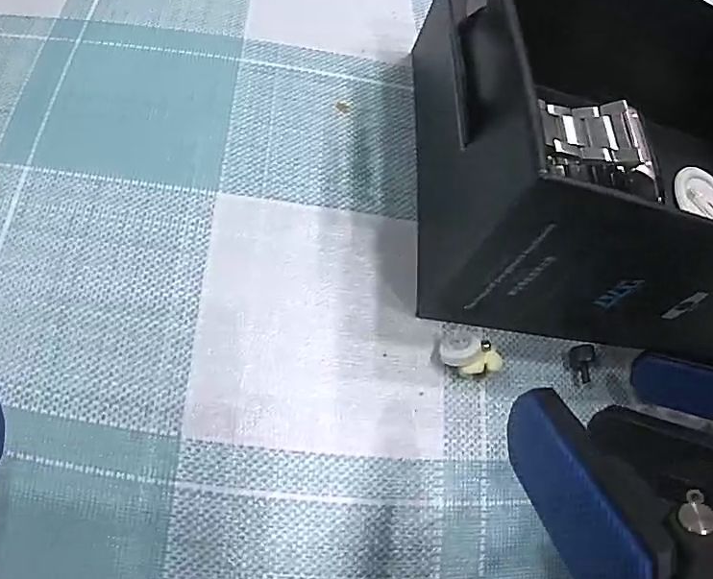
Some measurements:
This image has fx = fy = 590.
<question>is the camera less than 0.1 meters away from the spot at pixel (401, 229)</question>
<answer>no</answer>
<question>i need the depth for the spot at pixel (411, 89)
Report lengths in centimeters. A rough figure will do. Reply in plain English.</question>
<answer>The depth of the spot at pixel (411, 89) is 22 centimeters.</answer>
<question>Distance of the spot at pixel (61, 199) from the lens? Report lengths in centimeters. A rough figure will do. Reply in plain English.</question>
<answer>The distance from the camera to the spot at pixel (61, 199) is 16 centimeters.</answer>
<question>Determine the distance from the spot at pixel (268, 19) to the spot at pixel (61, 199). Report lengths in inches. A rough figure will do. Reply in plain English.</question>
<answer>Straight-line distance, the spot at pixel (268, 19) to the spot at pixel (61, 199): 4 inches.</answer>
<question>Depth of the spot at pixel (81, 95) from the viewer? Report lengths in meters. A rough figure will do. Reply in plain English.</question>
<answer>From the viewpoint of this photo, the spot at pixel (81, 95) is 0.18 meters away.</answer>
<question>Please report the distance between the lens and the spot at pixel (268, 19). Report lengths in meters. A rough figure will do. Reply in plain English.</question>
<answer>From the viewpoint of this photo, the spot at pixel (268, 19) is 0.21 meters away.</answer>
